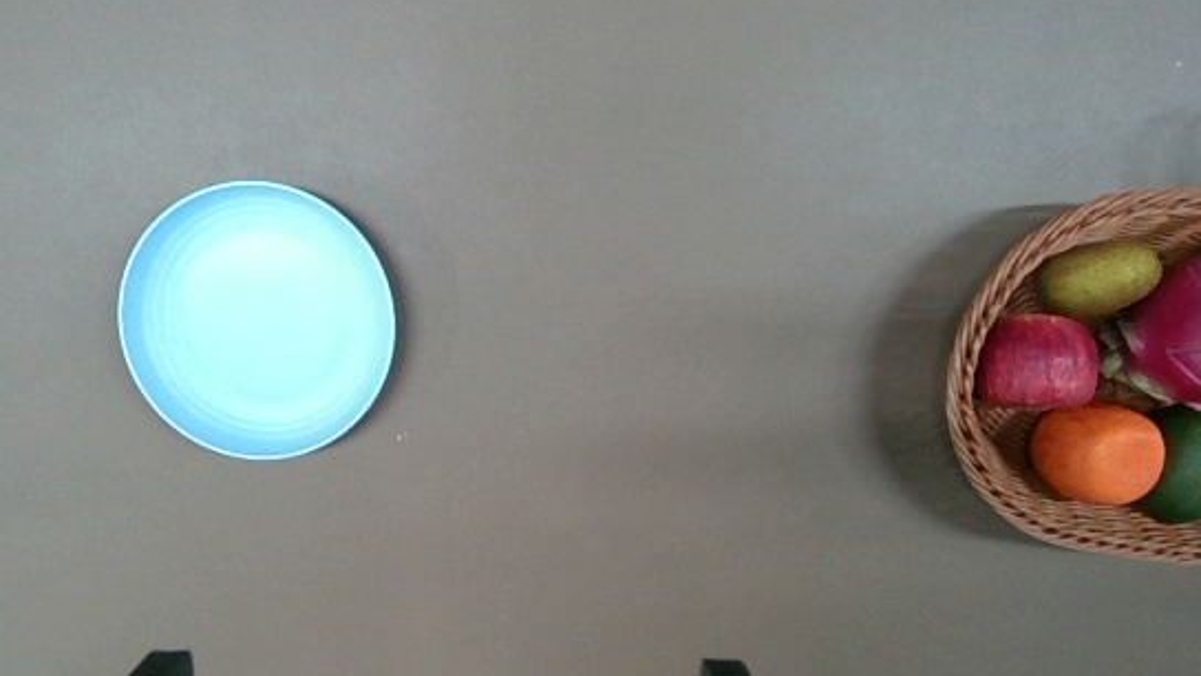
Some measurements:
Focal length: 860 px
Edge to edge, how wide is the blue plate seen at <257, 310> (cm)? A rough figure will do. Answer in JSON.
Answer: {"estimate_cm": 20}
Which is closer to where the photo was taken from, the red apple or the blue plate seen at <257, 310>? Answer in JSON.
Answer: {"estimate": "red apple"}
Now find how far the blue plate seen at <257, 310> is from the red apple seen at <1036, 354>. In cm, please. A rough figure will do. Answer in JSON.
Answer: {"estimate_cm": 53}
